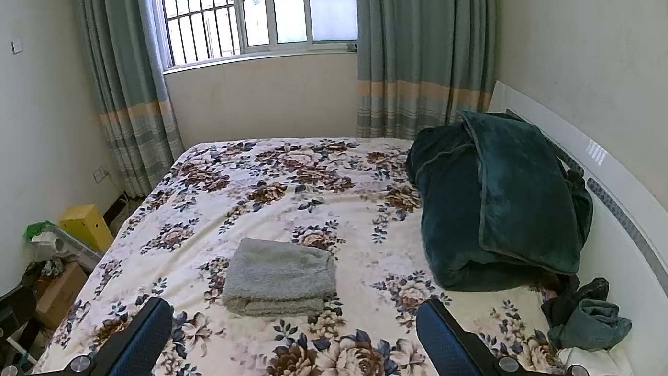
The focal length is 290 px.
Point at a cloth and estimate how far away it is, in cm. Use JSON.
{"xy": [272, 278], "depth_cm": 81.5}
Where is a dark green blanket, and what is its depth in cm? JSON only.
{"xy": [506, 220], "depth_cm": 65.1}
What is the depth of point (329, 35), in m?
1.655
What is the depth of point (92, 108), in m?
1.773
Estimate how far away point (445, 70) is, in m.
1.427
